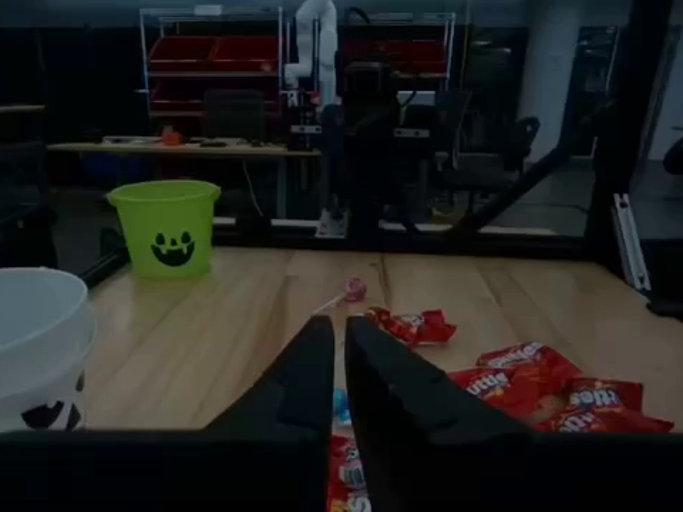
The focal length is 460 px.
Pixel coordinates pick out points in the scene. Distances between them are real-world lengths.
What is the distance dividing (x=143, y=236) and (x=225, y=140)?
104.89 inches

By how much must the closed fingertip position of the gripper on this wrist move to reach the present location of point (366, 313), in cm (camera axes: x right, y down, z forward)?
(2.7, 4.7, 43.2)

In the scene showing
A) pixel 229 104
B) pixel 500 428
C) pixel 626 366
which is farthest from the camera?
pixel 229 104

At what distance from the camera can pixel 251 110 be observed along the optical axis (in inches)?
123.38

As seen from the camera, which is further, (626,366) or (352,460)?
(626,366)

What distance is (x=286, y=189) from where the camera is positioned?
2.927 metres

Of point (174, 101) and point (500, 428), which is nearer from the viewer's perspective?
point (500, 428)

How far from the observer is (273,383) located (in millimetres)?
70

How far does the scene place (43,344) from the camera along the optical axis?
25.5 cm

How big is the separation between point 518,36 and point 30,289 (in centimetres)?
368.9

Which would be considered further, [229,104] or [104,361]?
[229,104]

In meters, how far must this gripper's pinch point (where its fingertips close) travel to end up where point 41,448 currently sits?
0.081

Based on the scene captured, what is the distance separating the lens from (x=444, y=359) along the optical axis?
459 millimetres

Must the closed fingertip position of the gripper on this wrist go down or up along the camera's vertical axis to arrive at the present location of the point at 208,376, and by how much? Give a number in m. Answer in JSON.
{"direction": "down", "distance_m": 0.090}

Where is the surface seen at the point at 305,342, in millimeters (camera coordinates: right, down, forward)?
(-7, 17, 90)

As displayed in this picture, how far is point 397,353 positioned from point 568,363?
395mm

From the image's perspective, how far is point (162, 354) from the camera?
43.9cm

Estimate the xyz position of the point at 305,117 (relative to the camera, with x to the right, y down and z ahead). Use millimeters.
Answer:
(-48, -176, 585)

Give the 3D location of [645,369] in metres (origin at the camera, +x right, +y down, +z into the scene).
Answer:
(0.285, 0.107, 0.456)

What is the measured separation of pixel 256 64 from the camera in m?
3.245

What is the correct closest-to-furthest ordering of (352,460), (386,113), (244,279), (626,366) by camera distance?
(352,460)
(626,366)
(386,113)
(244,279)

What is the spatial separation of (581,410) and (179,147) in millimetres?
2820

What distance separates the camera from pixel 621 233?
0.684 meters

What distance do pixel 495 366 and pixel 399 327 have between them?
0.101m

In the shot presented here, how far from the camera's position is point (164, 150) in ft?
9.081

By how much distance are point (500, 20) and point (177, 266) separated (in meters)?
3.424

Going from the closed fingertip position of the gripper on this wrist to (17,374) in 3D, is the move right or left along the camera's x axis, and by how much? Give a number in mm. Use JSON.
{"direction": "left", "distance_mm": 184}
